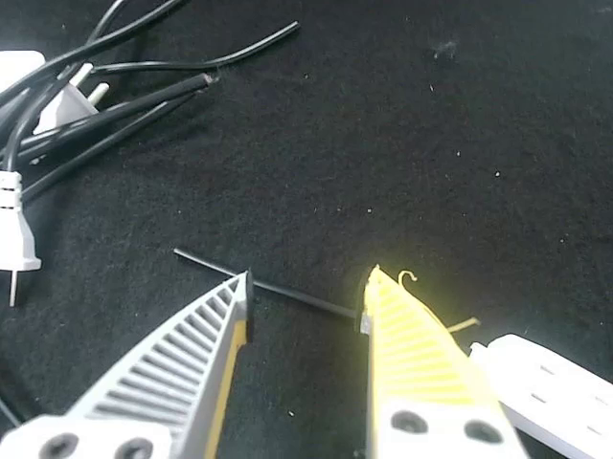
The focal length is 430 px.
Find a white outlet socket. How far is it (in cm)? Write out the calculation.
Position in the image: (548, 383)
Edge pixels: (525, 432), (565, 359)
Size in pixels = √((565 − 525)² + (432 − 359)²) = 83 px
Actual size ≈ 3.2 cm
Depth = focal length × actual size ÷ size in pixels = 430 × 3.2 ÷ 83 = 16.6 cm
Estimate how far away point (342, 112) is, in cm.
24.3
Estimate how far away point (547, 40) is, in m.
0.29
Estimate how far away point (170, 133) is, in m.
0.22
